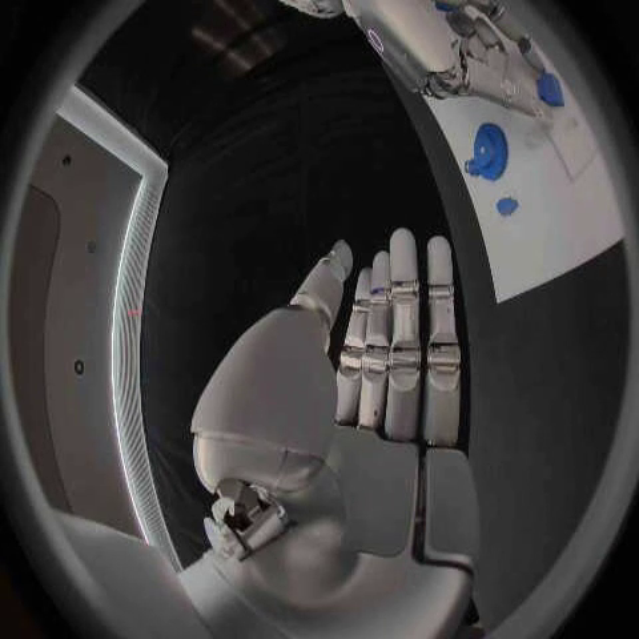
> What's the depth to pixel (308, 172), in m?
I'd say 0.709 m.
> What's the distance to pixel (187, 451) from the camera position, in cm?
Its depth is about 62.5 cm.
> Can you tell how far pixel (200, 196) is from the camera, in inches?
Roughly 36.8 in from the viewpoint.
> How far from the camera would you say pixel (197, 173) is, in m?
The camera is 1.024 m from pixel (197, 173).
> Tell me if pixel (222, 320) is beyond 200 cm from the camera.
No.
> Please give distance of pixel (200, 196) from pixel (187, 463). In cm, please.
approx 126.5 cm
